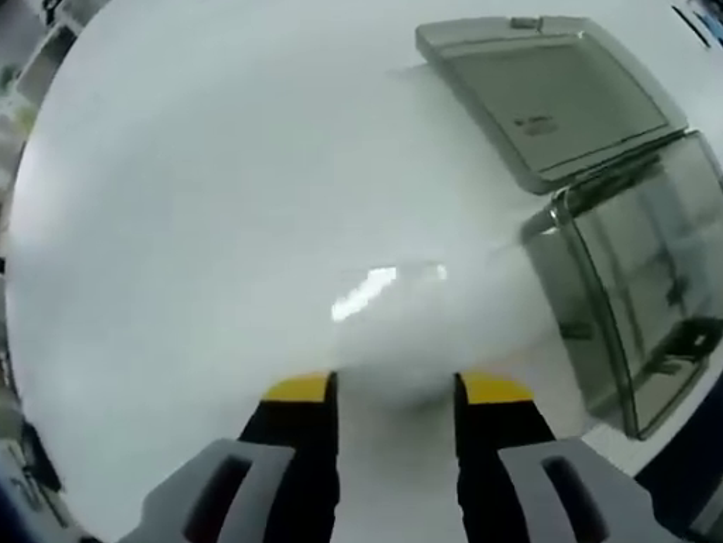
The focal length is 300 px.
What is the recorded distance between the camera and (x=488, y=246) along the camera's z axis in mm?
134

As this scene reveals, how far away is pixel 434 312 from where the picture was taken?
133 millimetres

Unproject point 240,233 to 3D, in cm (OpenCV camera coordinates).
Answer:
(-6.5, -1.9, 15.0)

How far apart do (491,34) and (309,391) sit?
0.213 m

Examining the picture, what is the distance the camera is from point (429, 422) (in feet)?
0.413

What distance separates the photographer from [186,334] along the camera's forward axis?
0.478 feet

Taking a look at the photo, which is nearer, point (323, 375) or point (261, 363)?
point (323, 375)

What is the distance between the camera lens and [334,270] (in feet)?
0.463

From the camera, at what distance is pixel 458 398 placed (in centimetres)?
9.5

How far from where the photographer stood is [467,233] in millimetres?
136

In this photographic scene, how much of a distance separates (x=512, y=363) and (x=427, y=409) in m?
0.046

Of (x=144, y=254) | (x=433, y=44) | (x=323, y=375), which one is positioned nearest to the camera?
(x=323, y=375)

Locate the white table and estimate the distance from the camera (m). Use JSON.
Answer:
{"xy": [210, 172], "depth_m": 0.159}

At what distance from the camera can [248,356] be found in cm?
14.0

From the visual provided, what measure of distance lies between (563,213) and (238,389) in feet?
0.547

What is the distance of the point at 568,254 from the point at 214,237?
169 millimetres

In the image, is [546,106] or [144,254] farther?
[144,254]

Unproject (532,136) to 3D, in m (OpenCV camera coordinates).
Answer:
(0.079, -0.063, 0.114)
